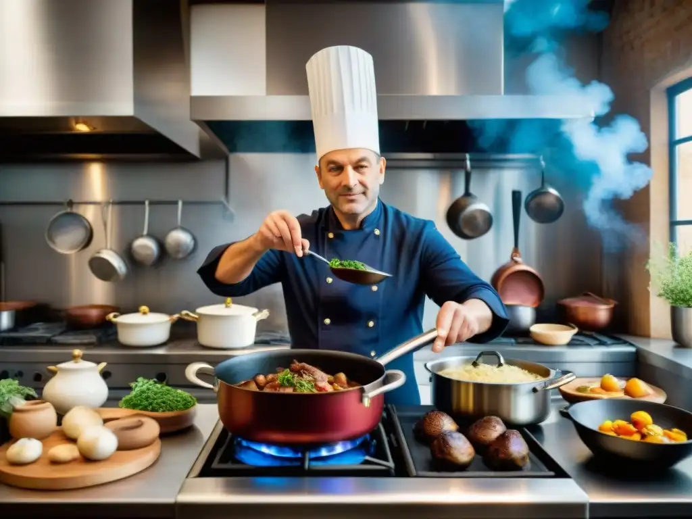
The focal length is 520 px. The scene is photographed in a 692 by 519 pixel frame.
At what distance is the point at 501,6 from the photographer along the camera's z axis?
2.84 m

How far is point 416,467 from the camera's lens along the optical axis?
3.41 ft

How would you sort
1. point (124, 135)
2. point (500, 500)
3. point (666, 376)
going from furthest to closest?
point (124, 135) → point (666, 376) → point (500, 500)

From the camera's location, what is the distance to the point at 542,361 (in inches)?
106

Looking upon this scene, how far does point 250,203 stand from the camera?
334 centimetres

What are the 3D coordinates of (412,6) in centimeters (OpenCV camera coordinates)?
(37, -139, 285)

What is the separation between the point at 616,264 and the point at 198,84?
2715 mm

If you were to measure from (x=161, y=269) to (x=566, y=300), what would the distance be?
254cm

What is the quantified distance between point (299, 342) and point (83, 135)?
198cm

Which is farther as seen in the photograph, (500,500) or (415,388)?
(415,388)

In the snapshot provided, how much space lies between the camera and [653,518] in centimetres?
97

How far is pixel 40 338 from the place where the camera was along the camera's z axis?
278 centimetres

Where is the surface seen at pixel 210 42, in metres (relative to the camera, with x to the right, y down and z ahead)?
(-0.74, -1.18, 2.83)

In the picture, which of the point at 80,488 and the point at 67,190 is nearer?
the point at 80,488

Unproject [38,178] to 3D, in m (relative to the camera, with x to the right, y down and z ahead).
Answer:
(-1.99, -0.52, 3.35)

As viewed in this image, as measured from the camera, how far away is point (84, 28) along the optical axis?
2.51m

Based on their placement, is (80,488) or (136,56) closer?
(80,488)

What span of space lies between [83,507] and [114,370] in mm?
1888

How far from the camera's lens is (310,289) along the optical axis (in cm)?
196

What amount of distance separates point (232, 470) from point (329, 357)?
40 cm

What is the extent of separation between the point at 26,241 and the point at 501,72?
10.1 ft

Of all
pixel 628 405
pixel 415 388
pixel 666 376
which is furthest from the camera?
pixel 666 376

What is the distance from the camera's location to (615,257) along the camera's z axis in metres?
3.25
